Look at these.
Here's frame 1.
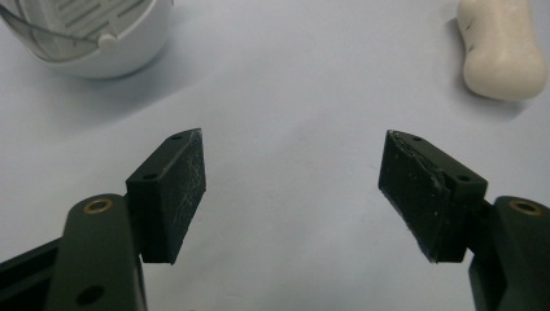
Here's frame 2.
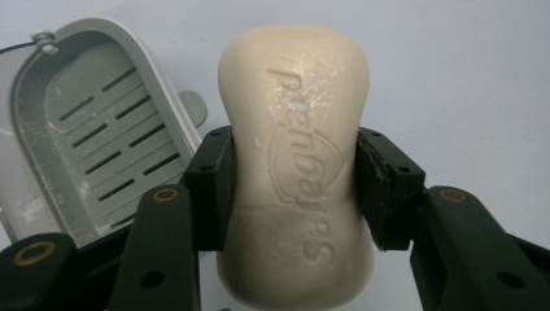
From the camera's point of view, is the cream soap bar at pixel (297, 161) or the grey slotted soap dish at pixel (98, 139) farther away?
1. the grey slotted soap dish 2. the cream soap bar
1.
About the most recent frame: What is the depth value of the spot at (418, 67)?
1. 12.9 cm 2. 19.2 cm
2.
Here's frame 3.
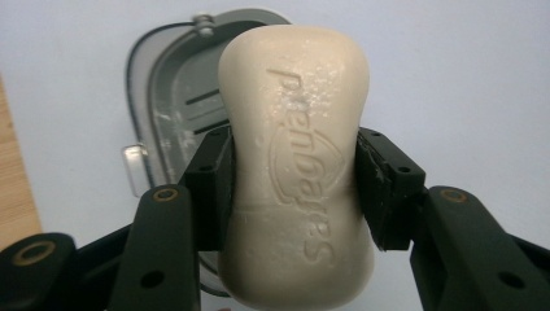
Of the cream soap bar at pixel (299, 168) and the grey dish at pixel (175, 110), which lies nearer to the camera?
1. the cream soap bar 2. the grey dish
1.
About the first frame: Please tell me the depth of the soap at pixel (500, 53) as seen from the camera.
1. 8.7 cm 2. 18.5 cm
2.
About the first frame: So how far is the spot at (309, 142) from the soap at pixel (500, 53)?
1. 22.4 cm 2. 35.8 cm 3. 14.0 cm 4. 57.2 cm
3.
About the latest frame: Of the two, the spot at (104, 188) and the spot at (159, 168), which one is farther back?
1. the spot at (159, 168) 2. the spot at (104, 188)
2.
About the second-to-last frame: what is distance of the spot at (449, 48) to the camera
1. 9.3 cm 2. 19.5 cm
2.
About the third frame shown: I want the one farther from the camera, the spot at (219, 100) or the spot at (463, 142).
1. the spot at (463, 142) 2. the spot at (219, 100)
1.
